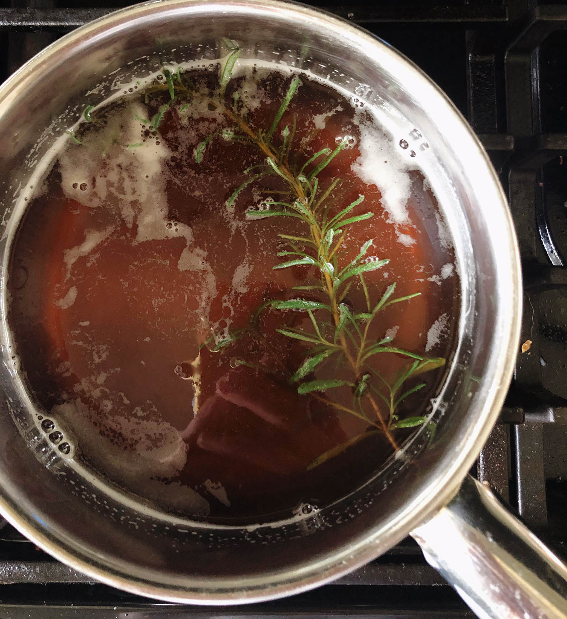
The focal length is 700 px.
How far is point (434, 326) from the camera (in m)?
0.28
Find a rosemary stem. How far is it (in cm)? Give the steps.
Pixel: (326, 273)
Edges: (222, 103), (393, 447)
Span in the image = √((393 - 222)² + (447 - 103)²) = 384 px
Physical span ≈ 15.0 cm
Distance = focal length · physical span / span in the image = 700 · 15.0 / 384 = 27.3 cm
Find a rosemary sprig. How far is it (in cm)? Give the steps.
Pixel: (325, 259)
Edges: (223, 64), (396, 448)
Span in the image = √((396 - 223)² + (448 - 64)²) = 421 px
Physical span ≈ 16.5 cm
Distance = focal length · physical span / span in the image = 700 · 16.5 / 421 = 27.4 cm
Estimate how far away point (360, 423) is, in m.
0.28
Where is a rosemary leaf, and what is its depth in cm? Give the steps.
Pixel: (339, 449)
Edges: (307, 467), (376, 429)
Span in the image = √((376 - 307)² + (467 - 429)²) = 79 px
Physical span ≈ 3.2 cm
Distance = focal length · physical span / span in the image = 700 · 3.2 / 79 = 28.4 cm
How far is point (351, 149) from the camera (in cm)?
28.3
